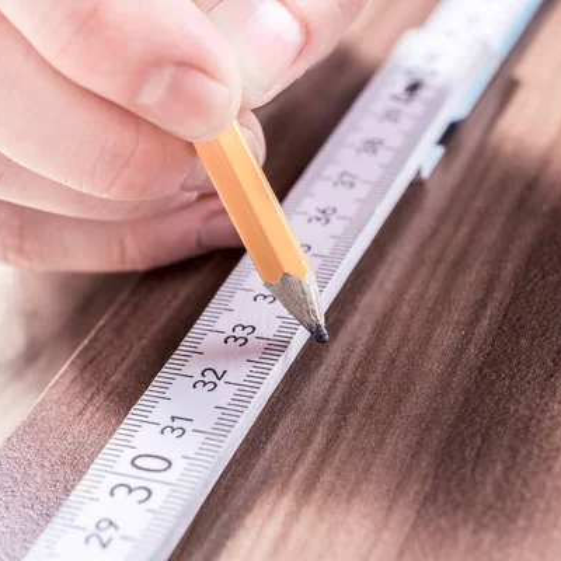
(1) Do you know how wide the yellow pencil is, in inches?
Solution: 0.3 inches
(2) What distance is the yellow pencil from the camera at, in inches?
Solution: 9.7 inches
